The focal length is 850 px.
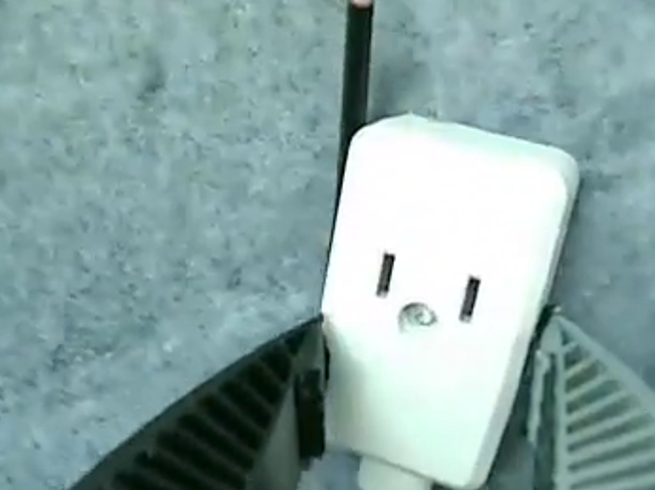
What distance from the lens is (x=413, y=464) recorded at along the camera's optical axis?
0.123m

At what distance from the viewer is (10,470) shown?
15.6 centimetres

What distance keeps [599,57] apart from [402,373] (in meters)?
0.052

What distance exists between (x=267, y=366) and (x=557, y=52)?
0.194 feet

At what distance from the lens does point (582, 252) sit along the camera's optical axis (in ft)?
0.407

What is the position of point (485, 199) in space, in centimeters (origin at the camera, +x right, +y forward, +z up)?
(2.1, 11.1, 0.6)

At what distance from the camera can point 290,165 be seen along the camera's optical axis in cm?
13.0

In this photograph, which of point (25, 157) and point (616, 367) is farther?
point (25, 157)

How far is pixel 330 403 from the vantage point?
126 mm

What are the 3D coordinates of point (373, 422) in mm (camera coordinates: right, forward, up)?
(7, 124, -26)

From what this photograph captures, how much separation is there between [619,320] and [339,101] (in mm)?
53

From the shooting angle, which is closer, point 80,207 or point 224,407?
point 224,407

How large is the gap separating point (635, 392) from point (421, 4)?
60 millimetres

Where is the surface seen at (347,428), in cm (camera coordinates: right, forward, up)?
(0.3, 12.6, -2.7)

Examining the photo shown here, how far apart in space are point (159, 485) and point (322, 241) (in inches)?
1.88

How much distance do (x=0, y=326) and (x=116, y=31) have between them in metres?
0.055

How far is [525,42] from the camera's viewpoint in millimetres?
118

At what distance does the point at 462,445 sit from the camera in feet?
0.394

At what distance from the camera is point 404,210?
11.4 centimetres

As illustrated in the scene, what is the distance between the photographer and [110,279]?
0.141 metres

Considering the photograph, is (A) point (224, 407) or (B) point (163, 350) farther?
(B) point (163, 350)
